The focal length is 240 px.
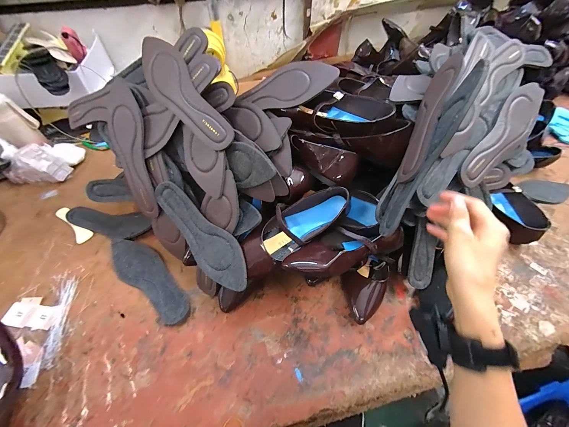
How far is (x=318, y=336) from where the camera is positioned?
1.490ft

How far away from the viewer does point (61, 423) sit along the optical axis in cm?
38.8

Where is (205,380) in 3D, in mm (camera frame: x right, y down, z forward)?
(-139, 293, 420)

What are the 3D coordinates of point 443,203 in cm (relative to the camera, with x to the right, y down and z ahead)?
(20.9, -1.3, 31.4)

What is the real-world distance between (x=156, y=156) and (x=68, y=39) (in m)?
0.577

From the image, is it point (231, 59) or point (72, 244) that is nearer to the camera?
point (72, 244)

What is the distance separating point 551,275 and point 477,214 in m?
0.426

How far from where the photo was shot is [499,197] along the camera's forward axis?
579 mm

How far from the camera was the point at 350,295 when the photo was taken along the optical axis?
493 millimetres

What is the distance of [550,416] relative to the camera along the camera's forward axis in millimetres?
844

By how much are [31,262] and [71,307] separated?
18.9 cm

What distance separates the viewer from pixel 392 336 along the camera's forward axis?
45.1 cm

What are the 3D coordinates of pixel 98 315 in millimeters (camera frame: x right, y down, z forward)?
(-374, 205, 480)

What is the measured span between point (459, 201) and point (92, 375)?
646 millimetres

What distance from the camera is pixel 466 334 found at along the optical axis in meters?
0.254

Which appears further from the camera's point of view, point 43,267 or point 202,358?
point 43,267

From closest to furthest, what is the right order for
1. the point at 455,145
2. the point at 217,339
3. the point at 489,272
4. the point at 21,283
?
the point at 489,272, the point at 455,145, the point at 217,339, the point at 21,283

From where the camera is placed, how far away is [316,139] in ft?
1.465

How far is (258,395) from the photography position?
405 millimetres

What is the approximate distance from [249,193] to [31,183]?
68.5 cm

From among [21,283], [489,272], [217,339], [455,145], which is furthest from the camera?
[21,283]

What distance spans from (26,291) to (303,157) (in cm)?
65.8
